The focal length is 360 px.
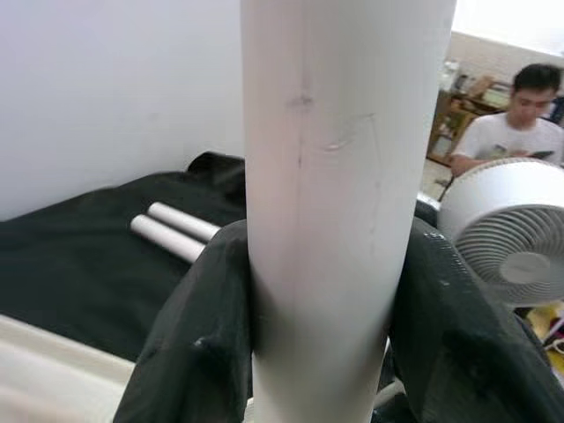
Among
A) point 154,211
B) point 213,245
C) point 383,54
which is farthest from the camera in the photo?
point 154,211

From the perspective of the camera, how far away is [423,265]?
68 mm

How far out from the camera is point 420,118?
2.35 inches

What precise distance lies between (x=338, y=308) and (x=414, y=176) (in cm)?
2.8

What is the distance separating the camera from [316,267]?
0.209 ft

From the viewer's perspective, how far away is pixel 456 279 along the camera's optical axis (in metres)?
0.063

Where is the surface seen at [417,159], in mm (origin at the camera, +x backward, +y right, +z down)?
(-62, 22, -9)

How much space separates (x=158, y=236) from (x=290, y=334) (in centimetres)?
53.4

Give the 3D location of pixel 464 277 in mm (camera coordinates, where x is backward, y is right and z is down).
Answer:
(-63, 31, 12)

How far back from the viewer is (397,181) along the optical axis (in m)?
0.061

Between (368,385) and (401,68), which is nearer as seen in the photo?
(401,68)

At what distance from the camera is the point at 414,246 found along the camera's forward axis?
7.3 cm

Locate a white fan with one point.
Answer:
[511, 229]

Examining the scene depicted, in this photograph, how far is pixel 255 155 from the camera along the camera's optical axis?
6.4cm

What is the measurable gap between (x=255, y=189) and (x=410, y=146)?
0.028 metres

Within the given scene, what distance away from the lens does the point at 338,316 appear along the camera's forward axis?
67 mm

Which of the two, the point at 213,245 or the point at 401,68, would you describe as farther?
the point at 213,245

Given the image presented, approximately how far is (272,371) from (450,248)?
0.044m
